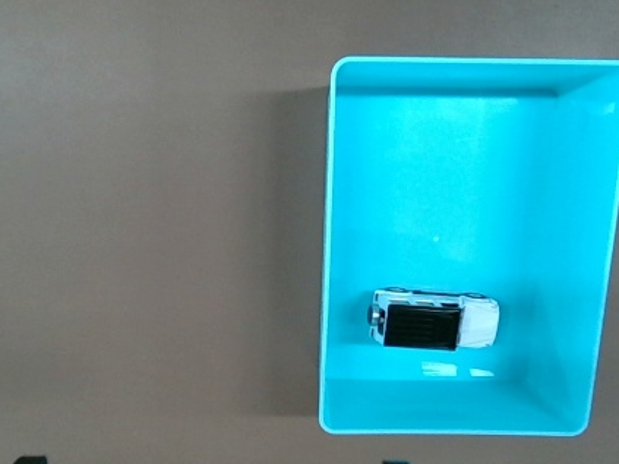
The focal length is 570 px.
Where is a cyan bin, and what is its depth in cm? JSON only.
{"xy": [605, 237], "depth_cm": 45.8}
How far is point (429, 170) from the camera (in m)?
0.56
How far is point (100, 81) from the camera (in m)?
0.55
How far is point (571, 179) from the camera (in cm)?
50.7
